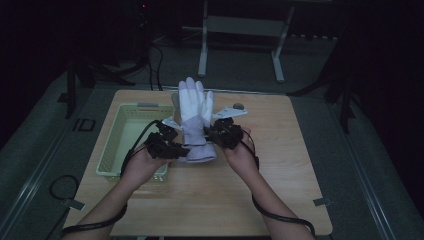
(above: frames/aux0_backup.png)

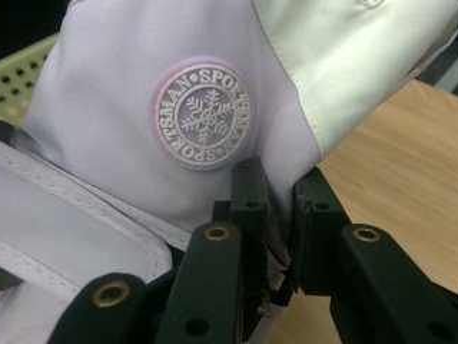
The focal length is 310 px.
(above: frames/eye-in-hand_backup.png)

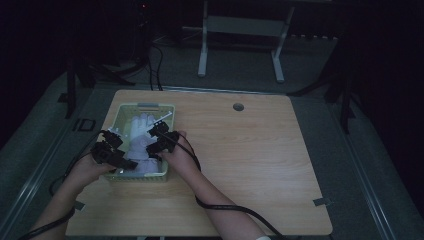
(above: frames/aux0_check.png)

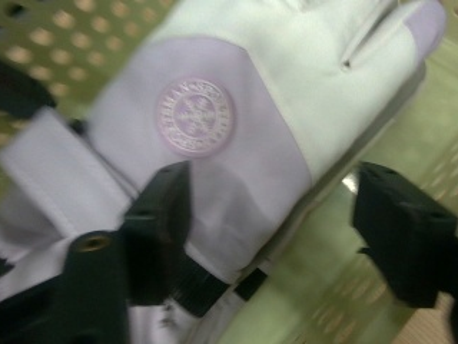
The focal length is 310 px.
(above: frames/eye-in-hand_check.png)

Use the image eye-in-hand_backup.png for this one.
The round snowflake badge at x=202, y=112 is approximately 2.9 cm in width.
